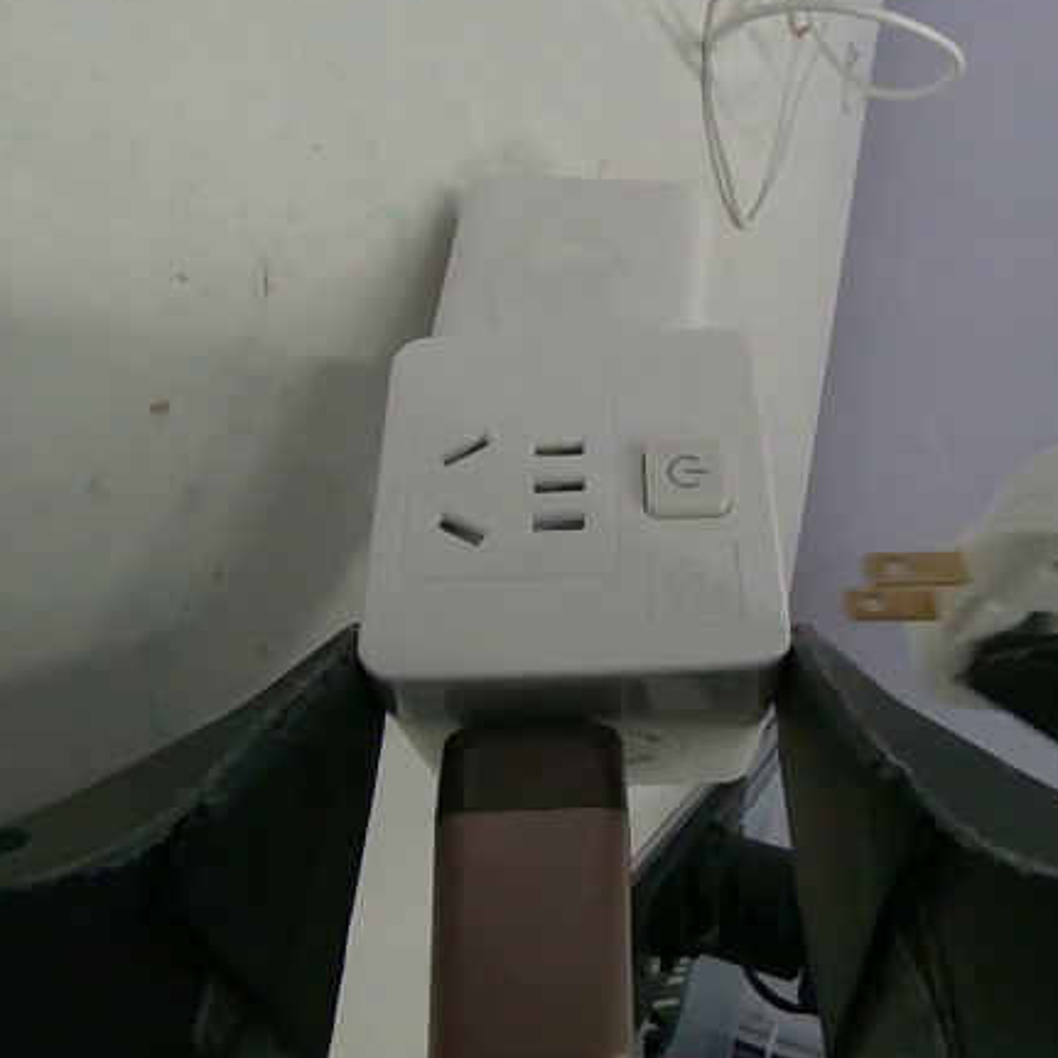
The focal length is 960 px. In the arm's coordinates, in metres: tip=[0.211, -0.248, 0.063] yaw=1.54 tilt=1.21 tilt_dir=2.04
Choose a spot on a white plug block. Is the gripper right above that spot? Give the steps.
White plug block: pixel (553, 583)
Going straight down, the gripper lands at: (260, 563)
Error right in the image ≈ -0.012 m (as if seen from straight overhead; perspective puts the point's pixel right of the landing spot)
Error up in the image ≈ 0.017 m (as if seen from straight overhead; perspective puts the point's pixel below the landing spot)
Image right, in the arm's axes = (cos(yaw), sin(yaw)) = (cos(1.54), sin(1.54)) = (0.031, 1.000)
Image up, in the arm's axes = (-sin(yaw), cos(yaw)) = (-1.000, 0.031)
Move = error right × image right + error up × image up = -0.012 × (0.031, 1.000) + 0.017 × (-1.000, 0.031) = (-0.017, -0.011) m
Target = tip + move = (0.211, -0.248) + (-0.017, -0.011) = (0.194, -0.259) m
Length of the move = √((-0.017)² + (-0.011)²) = 0.02025 m
Lined up (within 0.02 m)? 0.02025 ≥ 0.02, so no
